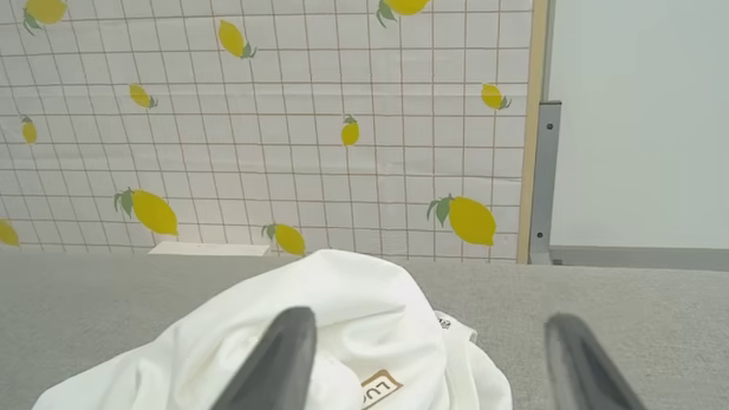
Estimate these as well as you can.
Pixel (574, 253) appears at a camera distance of 113.8 cm.
Checking pixel (675, 192) against pixel (522, 384), the farther from the camera turns out to be pixel (675, 192).
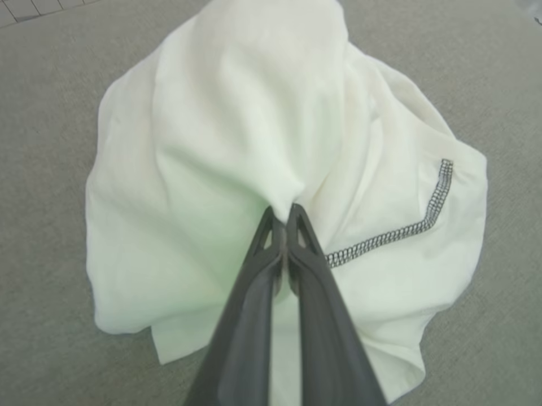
Pixel (381, 19) appears at a camera distance of 26.6 cm.
Checking pixel (143, 22) against pixel (48, 332), the farther from the camera turns out to be pixel (143, 22).
